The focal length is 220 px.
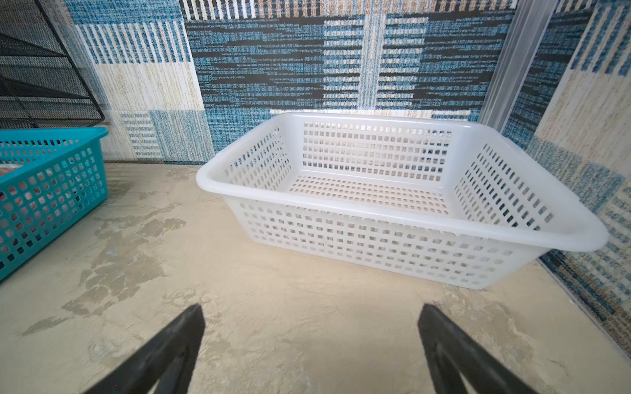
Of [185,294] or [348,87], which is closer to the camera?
[185,294]

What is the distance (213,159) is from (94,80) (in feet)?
1.428

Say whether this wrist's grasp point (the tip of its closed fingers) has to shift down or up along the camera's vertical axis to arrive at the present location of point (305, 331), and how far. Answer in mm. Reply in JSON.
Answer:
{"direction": "down", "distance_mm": 70}

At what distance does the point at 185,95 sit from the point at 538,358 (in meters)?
0.621

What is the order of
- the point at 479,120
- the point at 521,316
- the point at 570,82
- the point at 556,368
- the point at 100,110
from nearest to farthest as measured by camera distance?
the point at 556,368 < the point at 521,316 < the point at 570,82 < the point at 479,120 < the point at 100,110

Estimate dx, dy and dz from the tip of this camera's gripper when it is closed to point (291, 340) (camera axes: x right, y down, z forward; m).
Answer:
(-0.018, 0.074, 0.107)

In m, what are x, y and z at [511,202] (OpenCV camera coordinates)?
(0.214, 0.009, 0.238)

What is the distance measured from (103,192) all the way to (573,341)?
0.630 metres

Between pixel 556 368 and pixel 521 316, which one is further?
pixel 521 316

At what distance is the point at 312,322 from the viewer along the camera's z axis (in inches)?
8.42

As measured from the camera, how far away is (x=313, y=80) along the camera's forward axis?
16.86 inches

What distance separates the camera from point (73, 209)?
1.069ft

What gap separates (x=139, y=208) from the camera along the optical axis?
0.365 metres

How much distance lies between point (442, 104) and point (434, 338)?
44.9 cm

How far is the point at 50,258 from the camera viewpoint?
283mm

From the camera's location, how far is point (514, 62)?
1.188ft

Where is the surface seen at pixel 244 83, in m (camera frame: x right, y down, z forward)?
(-0.134, -0.206, 0.442)

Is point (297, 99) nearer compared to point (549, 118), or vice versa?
point (549, 118)

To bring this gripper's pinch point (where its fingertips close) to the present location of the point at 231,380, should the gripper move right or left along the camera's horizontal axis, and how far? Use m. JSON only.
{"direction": "left", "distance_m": 0.064}

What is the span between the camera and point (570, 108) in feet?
0.953

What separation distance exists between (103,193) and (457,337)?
510 mm

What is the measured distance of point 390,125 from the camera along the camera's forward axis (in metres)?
0.378

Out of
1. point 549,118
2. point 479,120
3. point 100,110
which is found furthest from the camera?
point 100,110

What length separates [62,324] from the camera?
216 mm

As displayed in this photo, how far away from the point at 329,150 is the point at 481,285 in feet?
0.950

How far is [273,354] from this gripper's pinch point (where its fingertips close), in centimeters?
13.2

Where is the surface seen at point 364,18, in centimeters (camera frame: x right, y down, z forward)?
(8.8, -27.6, 37.2)
